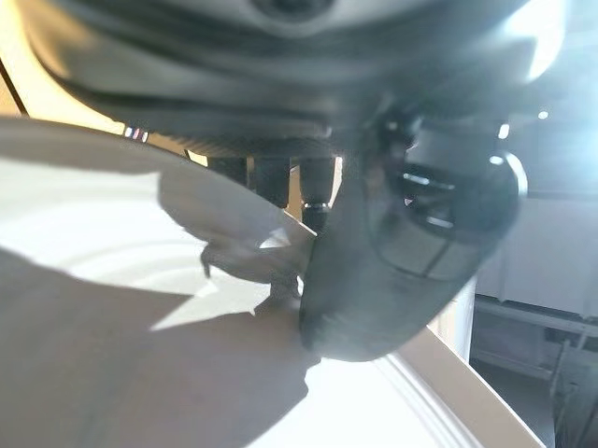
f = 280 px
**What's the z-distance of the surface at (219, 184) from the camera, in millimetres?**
90 millimetres

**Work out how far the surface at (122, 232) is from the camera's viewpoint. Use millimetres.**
94 millimetres

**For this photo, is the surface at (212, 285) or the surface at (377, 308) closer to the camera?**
The surface at (377, 308)

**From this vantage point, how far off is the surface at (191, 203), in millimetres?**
91 millimetres

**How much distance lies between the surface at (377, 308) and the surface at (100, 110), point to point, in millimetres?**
77 millimetres

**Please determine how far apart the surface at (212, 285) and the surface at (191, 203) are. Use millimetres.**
32 millimetres

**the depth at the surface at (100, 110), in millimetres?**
62 millimetres

